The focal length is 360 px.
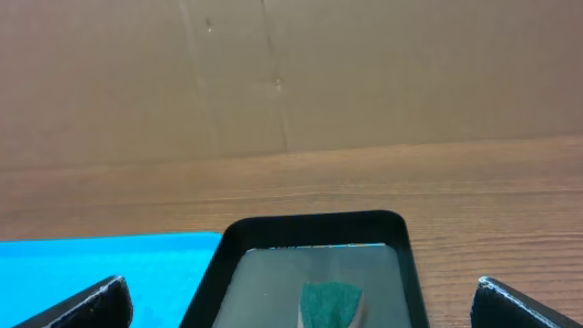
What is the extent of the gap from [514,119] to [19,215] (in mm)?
823

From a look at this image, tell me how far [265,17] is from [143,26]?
21.6cm

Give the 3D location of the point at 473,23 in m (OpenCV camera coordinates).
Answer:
(0.267, -0.205, 0.514)

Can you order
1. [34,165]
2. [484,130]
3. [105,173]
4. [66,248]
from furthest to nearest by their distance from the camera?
[34,165], [105,173], [484,130], [66,248]

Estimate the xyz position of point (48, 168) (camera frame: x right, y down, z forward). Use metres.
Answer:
(-0.526, 0.011, 0.781)

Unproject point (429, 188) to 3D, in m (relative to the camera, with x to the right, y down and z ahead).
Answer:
(0.185, 0.033, 0.473)

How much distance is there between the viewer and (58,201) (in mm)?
620

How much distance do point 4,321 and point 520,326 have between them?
469 mm

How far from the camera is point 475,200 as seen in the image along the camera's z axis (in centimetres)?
43.0

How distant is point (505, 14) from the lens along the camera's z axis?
501mm

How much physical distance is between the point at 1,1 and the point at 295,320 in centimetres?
74.9

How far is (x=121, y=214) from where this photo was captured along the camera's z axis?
1.793 feet

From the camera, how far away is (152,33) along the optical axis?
2.014ft

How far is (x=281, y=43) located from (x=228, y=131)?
0.19 m

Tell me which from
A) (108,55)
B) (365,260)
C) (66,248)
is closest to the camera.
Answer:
(365,260)

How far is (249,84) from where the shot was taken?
620mm

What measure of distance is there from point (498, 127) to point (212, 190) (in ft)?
1.55

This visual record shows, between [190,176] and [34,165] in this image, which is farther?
[34,165]

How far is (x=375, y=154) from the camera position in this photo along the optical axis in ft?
1.93

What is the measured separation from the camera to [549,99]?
53.7cm

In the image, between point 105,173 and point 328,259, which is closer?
point 328,259

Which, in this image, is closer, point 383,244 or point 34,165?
point 383,244

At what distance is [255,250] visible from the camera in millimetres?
407
